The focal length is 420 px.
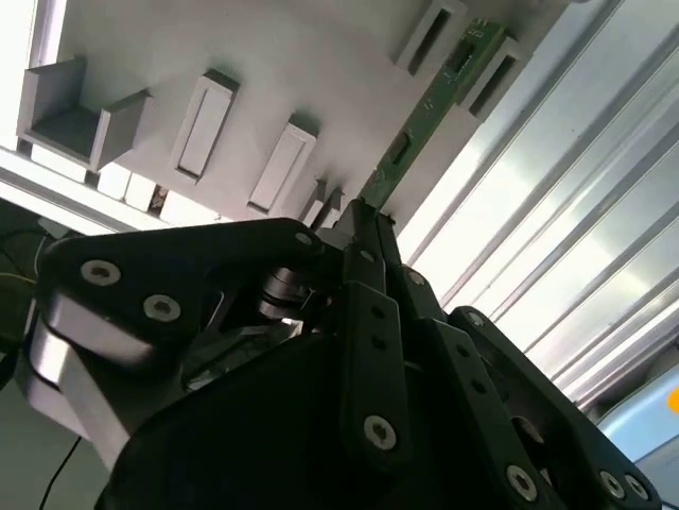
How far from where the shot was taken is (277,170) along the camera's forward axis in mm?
229

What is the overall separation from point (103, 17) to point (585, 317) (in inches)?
13.56

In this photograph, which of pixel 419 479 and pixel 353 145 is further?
pixel 353 145

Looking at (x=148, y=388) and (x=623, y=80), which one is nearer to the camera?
(x=148, y=388)

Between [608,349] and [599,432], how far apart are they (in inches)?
10.24

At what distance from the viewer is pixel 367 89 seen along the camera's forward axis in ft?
0.70

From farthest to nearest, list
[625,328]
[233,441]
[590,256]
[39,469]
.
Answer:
[39,469] > [625,328] > [590,256] > [233,441]

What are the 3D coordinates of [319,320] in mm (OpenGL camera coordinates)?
(-5, -18, -111)

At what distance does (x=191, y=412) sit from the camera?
0.205 feet

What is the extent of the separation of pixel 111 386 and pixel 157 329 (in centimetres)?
1.2

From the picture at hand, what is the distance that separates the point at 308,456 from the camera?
64 millimetres

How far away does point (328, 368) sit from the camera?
0.08 meters

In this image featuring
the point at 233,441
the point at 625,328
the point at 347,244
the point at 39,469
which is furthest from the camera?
the point at 39,469

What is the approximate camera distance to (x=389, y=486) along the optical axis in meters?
0.06

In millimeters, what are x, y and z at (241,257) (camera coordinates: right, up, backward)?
(-22, -1, -97)

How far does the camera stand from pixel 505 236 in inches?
10.47

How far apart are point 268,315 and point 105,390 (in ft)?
0.15

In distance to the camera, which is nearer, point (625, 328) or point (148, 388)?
point (148, 388)

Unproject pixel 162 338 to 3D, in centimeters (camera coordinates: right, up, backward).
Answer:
(-2.9, -1.4, -6.9)

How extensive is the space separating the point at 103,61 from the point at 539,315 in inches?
12.24

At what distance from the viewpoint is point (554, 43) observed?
0.21m

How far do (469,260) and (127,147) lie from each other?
21.6 centimetres

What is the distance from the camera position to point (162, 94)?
21.9 cm
